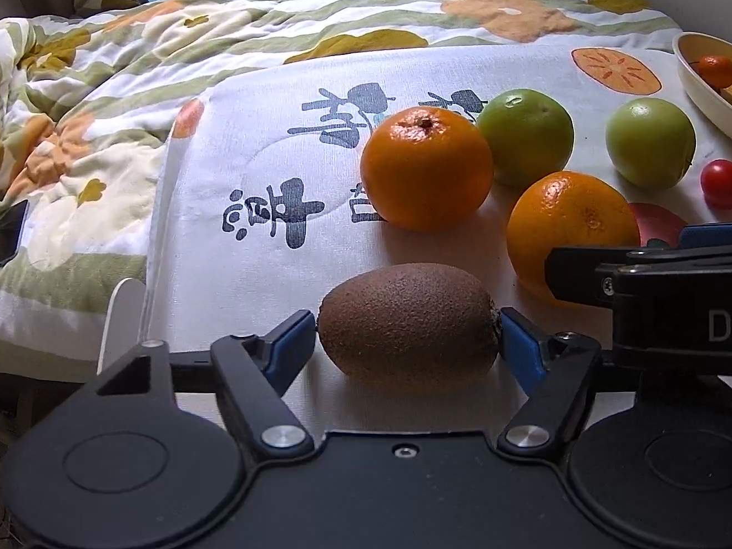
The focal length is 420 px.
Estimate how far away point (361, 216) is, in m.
0.202
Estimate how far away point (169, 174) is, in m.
0.212
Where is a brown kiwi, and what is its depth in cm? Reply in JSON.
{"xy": [402, 328], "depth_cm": 12.7}
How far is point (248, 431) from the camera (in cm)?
6.2
